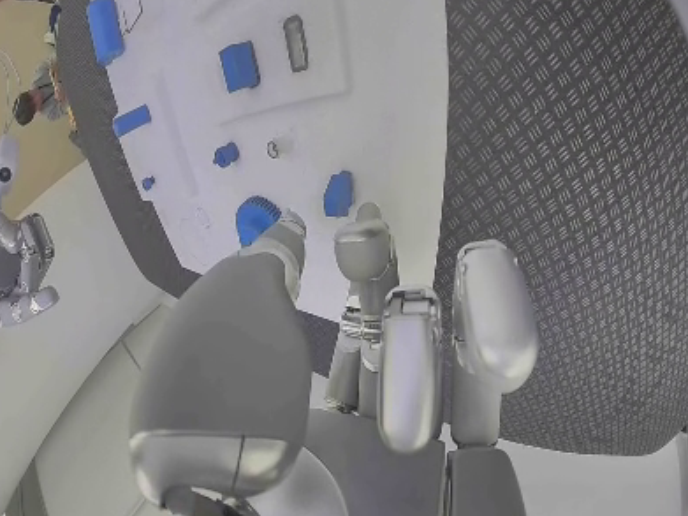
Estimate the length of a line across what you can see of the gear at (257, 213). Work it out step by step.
True size ~ 3.6 cm
Edge pixels: (237, 234), (270, 201)
Size in the image = sqrt((270 - 237)**2 + (234 - 201)**2) = 47 px
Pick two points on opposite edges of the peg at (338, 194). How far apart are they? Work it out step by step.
True size ~ 2.3 cm
Edge pixels: (338, 173), (338, 217)
Size in the image = 217 - 173 = 44 px
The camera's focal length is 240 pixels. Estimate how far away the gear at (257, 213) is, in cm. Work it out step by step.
Distance = focal length * true size / size in the image = 240 * 3.6 / 47 = 18.4 cm
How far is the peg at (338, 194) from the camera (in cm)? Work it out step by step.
Distance = focal length * true size / size in the image = 240 * 2.3 / 44 = 12.5 cm
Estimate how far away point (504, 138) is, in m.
0.093
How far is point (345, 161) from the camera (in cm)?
13.9
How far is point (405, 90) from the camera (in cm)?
10.3
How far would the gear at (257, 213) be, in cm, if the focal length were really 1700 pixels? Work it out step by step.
Distance = focal length * true size / size in the image = 1700 * 3.6 / 47 = 130.2 cm
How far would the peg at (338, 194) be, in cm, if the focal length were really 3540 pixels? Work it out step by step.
Distance = focal length * true size / size in the image = 3540 * 2.3 / 44 = 185.0 cm
